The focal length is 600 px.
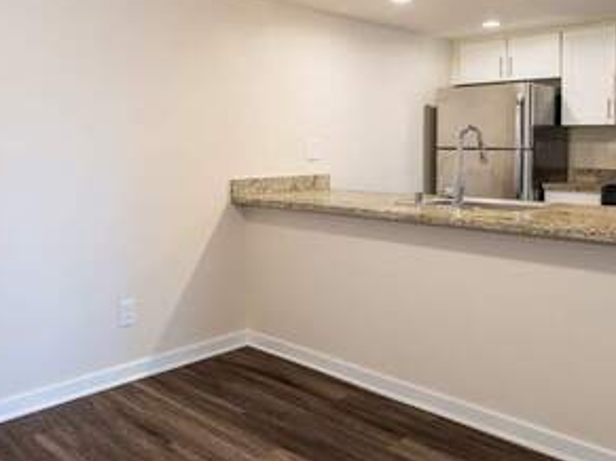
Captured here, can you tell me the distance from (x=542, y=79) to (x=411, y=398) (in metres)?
3.07

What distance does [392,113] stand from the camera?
15.7 feet

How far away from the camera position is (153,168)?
122 inches

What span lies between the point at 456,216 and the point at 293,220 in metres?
1.03

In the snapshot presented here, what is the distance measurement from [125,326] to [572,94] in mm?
3714

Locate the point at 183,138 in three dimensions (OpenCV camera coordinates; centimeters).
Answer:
(-69, -51, 320)

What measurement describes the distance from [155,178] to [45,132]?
0.66m

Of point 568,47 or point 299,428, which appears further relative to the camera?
point 568,47

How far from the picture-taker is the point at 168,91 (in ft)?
10.1

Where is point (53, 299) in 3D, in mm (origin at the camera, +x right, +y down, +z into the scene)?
(-1207, 321, 2759)

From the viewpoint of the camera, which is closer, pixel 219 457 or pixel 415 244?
pixel 219 457

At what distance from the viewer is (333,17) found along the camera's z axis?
4.12 m

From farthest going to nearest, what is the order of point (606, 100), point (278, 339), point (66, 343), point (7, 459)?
point (606, 100), point (278, 339), point (66, 343), point (7, 459)

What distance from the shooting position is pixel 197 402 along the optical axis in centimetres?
291

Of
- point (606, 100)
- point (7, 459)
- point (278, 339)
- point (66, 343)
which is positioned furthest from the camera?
point (606, 100)

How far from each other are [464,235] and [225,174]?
1400 millimetres

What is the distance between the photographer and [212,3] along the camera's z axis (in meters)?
3.26

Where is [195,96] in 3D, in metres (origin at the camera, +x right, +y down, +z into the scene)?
(-0.63, -0.75, 3.23)

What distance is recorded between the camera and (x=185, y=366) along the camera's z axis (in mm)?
3342

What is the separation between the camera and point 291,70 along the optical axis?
381cm

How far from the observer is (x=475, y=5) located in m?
3.94

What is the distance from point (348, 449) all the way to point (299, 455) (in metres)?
0.21
